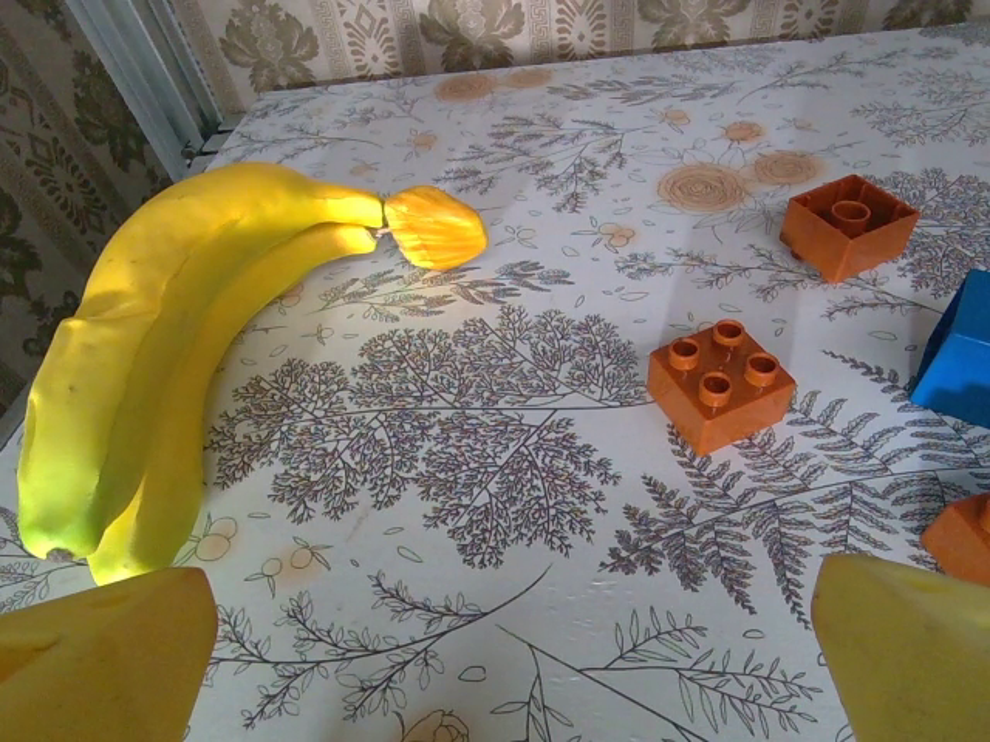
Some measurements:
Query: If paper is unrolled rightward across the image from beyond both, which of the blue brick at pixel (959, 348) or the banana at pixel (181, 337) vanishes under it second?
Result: the blue brick
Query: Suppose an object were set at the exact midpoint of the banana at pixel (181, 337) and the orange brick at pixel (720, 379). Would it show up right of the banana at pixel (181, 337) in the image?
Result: yes
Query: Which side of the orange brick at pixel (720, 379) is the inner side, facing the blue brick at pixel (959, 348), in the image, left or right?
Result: right
